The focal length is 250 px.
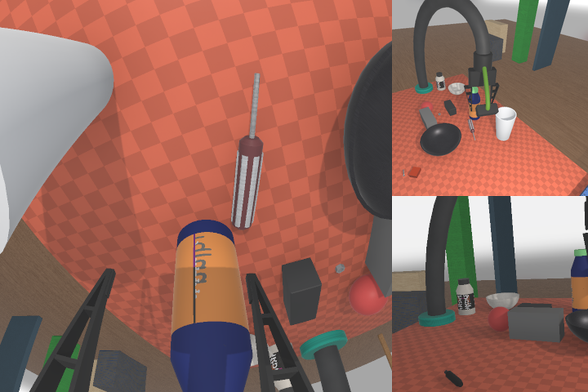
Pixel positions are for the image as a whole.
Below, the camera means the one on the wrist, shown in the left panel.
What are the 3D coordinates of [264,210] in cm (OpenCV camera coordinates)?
(5.3, 1.1, 18.8)

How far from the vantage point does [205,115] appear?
148 mm

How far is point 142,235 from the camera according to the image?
0.663ft

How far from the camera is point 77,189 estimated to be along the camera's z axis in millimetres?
178

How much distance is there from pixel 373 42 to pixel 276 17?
7.3cm

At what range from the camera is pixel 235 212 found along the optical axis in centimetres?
17.4

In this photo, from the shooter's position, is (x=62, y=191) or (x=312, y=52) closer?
(x=312, y=52)

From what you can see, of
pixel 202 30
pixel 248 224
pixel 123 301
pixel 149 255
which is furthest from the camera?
pixel 123 301

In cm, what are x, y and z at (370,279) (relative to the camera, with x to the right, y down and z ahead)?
(19.7, 9.5, 22.0)

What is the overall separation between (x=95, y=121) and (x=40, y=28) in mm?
79

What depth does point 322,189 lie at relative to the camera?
0.580 ft

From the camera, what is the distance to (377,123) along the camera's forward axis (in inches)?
5.53

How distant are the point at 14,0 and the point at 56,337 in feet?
7.780

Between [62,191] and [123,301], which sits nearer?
[62,191]

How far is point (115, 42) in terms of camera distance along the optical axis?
122mm

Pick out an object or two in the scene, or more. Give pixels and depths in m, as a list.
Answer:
- screwdriver (248,171): 0.152 m
- box (301,291): 0.193 m
- nut (340,268): 0.225 m
- bottle (209,312): 0.124 m
- ball (366,296): 0.210 m
- cup (16,124): 0.045 m

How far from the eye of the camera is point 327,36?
115 millimetres

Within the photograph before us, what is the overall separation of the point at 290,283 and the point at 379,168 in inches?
5.00
